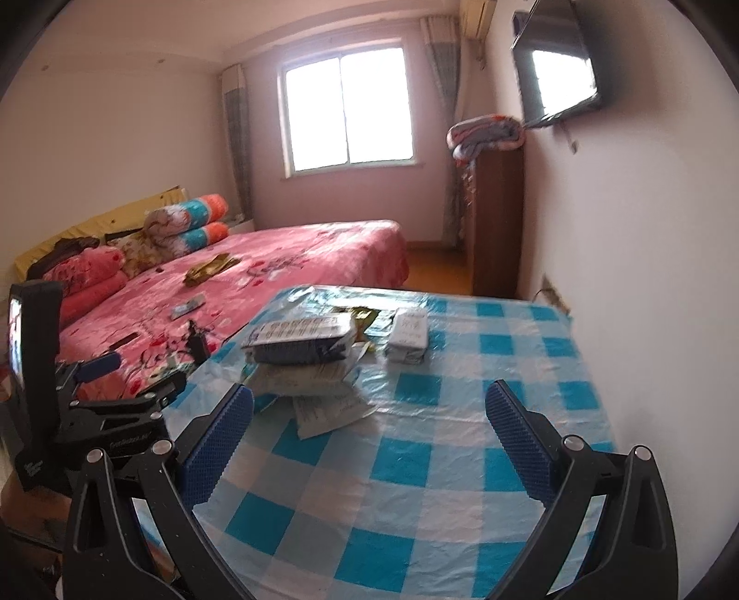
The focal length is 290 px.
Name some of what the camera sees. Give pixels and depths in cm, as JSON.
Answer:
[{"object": "cloth", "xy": [416, 462], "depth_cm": 25.7}, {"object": "small white packet", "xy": [407, 333], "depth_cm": 41.1}, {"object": "paper slip", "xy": [328, 411], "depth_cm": 30.9}]

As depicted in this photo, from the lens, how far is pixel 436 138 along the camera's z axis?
2.29 meters

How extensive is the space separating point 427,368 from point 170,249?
2.14m

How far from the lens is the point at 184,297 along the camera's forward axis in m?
1.01

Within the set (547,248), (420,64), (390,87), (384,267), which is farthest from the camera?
(390,87)

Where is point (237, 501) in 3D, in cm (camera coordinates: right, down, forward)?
(-13.5, 19.6, 21.2)

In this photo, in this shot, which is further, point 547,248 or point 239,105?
point 239,105

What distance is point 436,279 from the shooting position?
82.63 inches

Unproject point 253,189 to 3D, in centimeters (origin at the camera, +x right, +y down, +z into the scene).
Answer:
(-139.3, -137.5, 293.7)

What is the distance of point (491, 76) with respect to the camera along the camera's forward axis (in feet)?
5.55

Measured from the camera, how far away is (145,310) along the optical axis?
95.9cm

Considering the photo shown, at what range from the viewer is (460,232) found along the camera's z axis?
255.3cm

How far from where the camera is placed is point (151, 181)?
6.173ft

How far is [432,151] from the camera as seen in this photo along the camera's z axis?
7.751 feet

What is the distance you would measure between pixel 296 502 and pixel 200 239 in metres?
2.22

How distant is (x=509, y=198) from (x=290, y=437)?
5.400ft

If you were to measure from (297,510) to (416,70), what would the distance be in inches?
120.18

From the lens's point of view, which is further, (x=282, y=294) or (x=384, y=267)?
(x=384, y=267)
